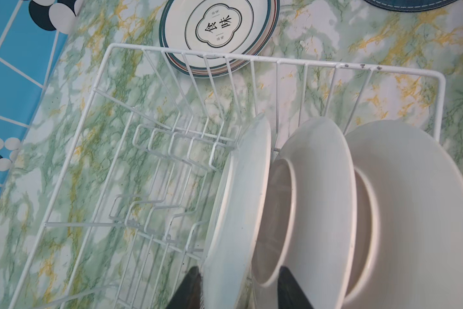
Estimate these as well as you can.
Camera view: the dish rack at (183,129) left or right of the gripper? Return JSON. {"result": "left"}
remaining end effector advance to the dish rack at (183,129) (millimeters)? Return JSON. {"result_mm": 257}
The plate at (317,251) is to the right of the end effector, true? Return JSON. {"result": true}
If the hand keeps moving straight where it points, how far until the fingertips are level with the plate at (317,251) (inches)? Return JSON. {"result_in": 0.9}
